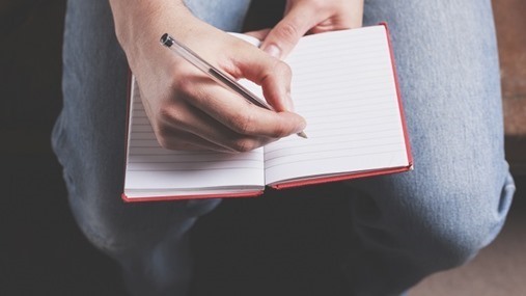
If I'm looking through this camera, how far away is point x=469, y=59, in centimeters? Digits only. -> 91.3
Find the distance between point x=455, y=235 and the camera. (Unit: centimeters) Digits only. -> 92.7
How far into the scene is the pen at x=215, y=73, counting from the camera, in centimeters? Digits only. -> 73.3
What depth would a depth sensor at the camera report for the open notebook at x=332, y=129, in centimeters? Digits only. -> 81.4
I need the depth offset of point x=465, y=135 relative to point x=220, y=124, please. (Unit: centimeters) Digits only. -> 12.6
For the log: distance between point x=220, y=124 and the open notebook at x=332, y=129, in centimeters? Digits only. -> 10.6
What's the 3D distance point x=455, y=235 to the pen at x=215, y=73, in centimeters? Digits only. -> 33.9
Could you work out the distance between point x=465, y=135 and point x=469, y=59, in centimeters? Digits only. -> 7.8
